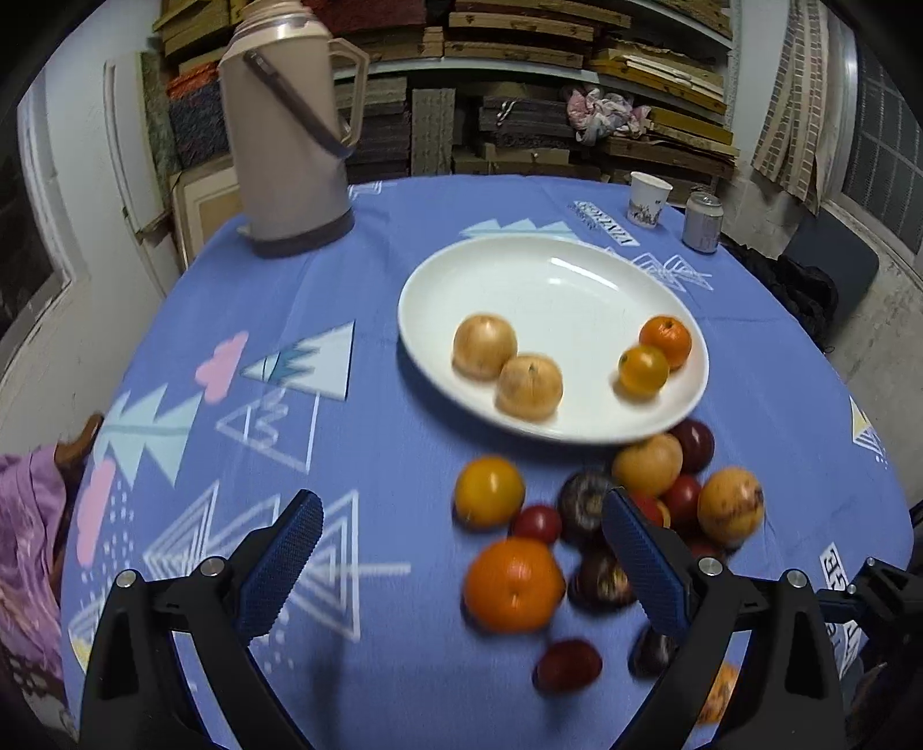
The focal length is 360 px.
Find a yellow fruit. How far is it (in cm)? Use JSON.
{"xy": [489, 491], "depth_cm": 17.2}
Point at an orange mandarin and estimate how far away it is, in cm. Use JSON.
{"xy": [667, 341], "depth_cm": 23.8}
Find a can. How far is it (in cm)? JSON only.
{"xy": [702, 222], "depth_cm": 40.9}
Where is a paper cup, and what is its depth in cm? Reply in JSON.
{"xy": [649, 199], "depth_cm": 44.9}
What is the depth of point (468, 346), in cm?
23.4
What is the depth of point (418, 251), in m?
0.398
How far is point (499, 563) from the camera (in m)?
0.141
